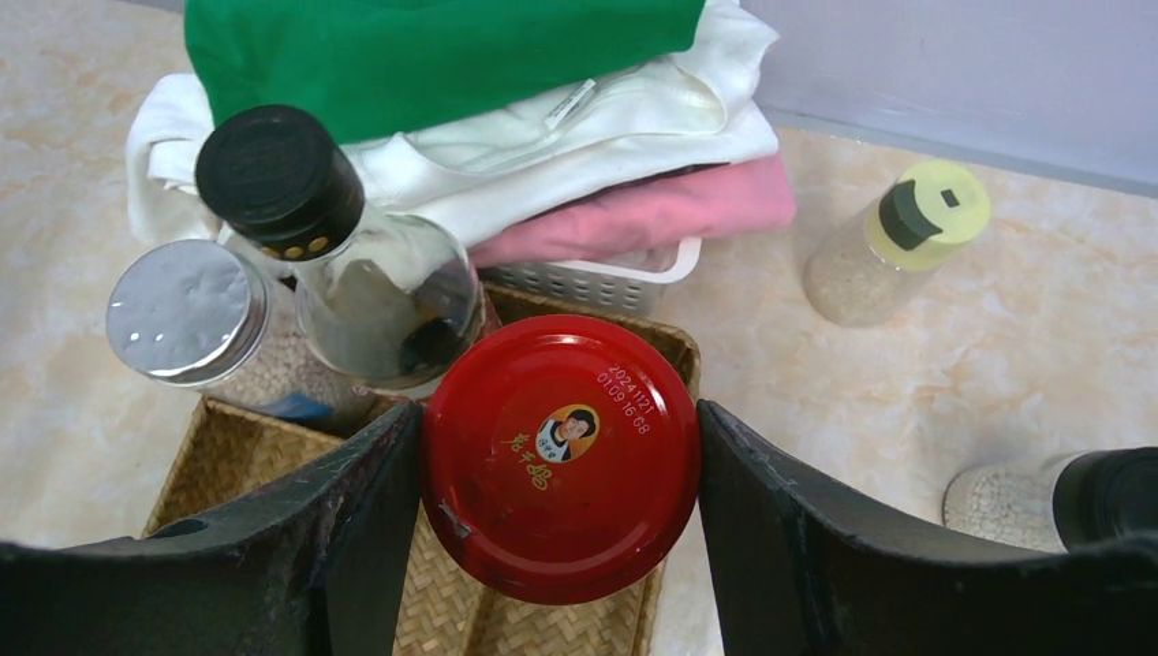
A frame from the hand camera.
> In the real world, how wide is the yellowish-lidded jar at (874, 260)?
Looks like 4.9 centimetres.
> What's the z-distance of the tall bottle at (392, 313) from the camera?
Looks like 18.7 centimetres.
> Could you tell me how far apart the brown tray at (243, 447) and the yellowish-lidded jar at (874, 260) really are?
My estimate is 37.8 centimetres.
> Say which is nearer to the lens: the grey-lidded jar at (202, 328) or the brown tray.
The grey-lidded jar sits closer.
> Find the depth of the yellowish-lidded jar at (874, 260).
Roughly 31.6 centimetres.
